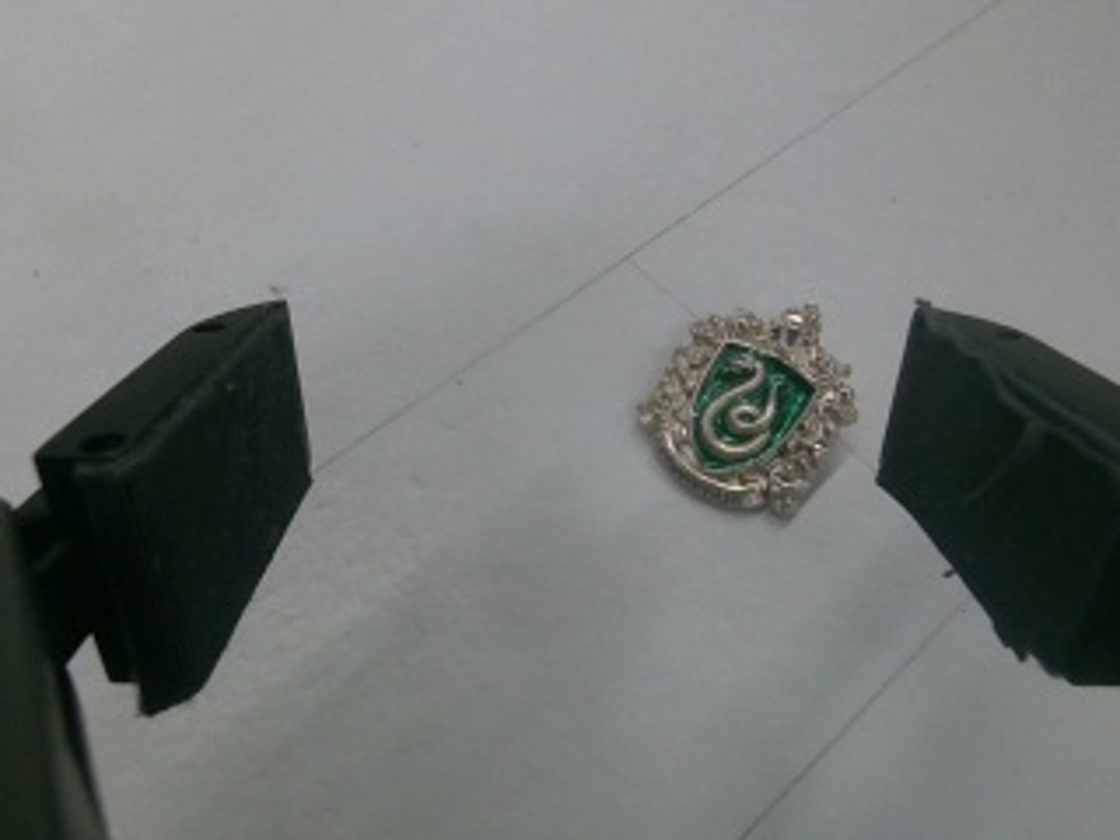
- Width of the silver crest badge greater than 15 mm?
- Yes.
